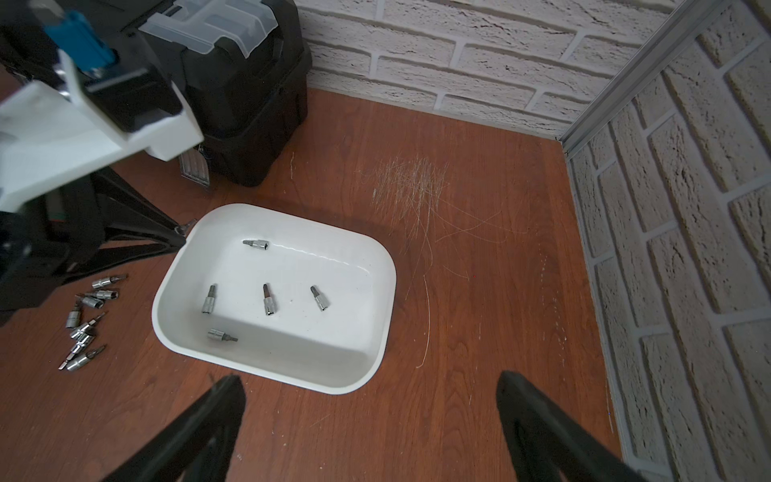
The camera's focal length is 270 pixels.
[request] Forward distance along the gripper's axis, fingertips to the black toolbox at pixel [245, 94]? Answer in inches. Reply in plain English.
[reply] The black toolbox at pixel [245, 94] is 11.2 in ahead.
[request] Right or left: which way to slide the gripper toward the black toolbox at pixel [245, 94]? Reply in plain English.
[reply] The black toolbox at pixel [245, 94]? left.
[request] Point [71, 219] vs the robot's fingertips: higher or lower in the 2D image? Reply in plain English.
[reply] Point [71, 219] is higher in the 2D image.
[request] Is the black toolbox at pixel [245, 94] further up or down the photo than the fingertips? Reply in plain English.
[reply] In the photo, the black toolbox at pixel [245, 94] appears further up.
